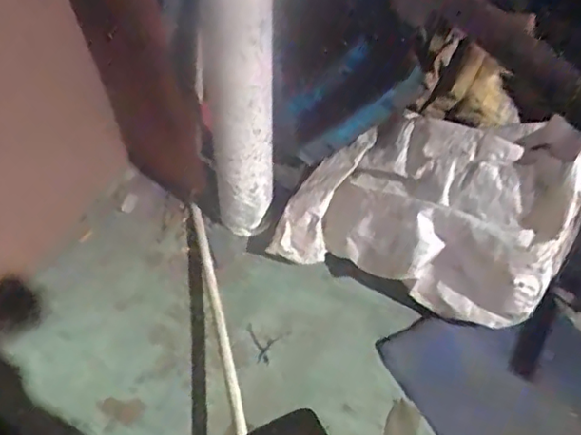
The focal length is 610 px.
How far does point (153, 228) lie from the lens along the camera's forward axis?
1.332 meters

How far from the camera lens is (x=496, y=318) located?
43.05 inches

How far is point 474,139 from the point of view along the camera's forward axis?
1.029 meters

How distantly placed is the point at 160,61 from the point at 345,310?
0.661 metres

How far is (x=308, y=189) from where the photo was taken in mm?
1187

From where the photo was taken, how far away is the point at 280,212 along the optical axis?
1.257 meters

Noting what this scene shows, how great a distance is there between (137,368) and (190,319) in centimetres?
13.3

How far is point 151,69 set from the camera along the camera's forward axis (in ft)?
4.352

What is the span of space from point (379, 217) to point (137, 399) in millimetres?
547

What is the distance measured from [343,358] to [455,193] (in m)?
0.383

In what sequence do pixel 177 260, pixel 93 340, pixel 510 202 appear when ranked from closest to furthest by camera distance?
pixel 510 202 → pixel 93 340 → pixel 177 260

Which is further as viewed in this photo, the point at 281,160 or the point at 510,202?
the point at 281,160

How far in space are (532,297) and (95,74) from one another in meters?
0.968

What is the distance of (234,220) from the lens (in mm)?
1300

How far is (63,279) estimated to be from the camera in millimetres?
1239

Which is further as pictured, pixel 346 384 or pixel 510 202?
pixel 346 384

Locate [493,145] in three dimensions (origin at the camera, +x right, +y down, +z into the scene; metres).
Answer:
(0.336, -0.118, 1.006)

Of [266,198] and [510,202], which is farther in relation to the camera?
[266,198]

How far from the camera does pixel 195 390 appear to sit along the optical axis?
1.112 m

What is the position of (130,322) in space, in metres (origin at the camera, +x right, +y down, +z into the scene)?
(-0.309, 0.203, 1.185)

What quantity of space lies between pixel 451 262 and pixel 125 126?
766mm

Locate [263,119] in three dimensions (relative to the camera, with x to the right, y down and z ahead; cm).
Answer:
(-4.6, -16.9, 105.2)

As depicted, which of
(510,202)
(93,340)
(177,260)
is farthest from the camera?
(177,260)
